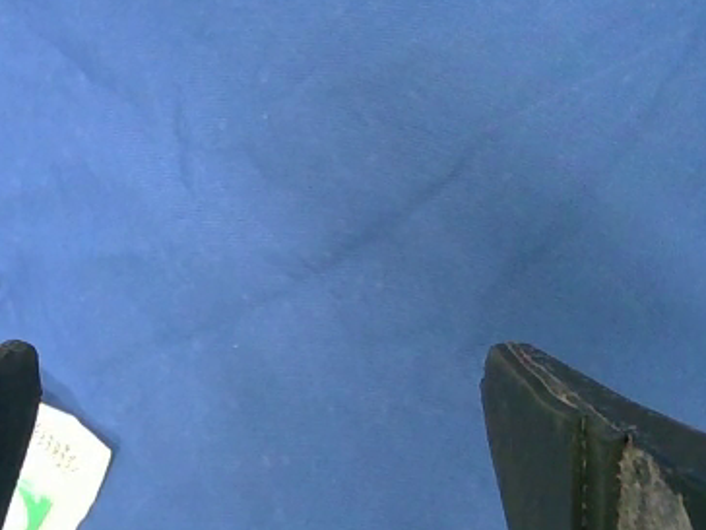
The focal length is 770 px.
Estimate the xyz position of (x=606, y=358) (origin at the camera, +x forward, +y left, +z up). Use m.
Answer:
(0.225, -0.073, -0.027)

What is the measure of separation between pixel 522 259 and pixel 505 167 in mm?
27

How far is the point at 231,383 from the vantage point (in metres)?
0.252

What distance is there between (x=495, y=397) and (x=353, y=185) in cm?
11.3

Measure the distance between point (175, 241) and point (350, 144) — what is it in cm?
6.8

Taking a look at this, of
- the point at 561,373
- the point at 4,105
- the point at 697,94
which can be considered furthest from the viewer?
the point at 4,105

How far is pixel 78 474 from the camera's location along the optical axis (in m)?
0.262

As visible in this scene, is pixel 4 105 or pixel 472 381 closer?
pixel 472 381

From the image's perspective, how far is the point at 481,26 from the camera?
0.756 ft

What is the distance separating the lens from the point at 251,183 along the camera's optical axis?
0.816ft

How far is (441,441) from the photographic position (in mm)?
237

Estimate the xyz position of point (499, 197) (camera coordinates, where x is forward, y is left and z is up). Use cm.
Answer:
(23.1, -4.3, 2.0)

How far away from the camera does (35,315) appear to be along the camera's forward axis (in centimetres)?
26.9

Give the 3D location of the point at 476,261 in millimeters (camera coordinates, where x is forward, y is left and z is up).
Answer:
(233, -37, 1)

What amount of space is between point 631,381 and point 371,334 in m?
0.077

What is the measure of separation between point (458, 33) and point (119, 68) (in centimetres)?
11.6

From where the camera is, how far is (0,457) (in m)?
0.124

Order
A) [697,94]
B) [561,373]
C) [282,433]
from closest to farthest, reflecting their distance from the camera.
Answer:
[561,373]
[697,94]
[282,433]

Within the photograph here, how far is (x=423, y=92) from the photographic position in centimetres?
23.5

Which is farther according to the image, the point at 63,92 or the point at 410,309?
the point at 63,92

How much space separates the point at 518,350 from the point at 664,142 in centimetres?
11.3

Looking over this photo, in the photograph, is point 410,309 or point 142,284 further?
point 142,284

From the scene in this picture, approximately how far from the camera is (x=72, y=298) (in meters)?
0.266
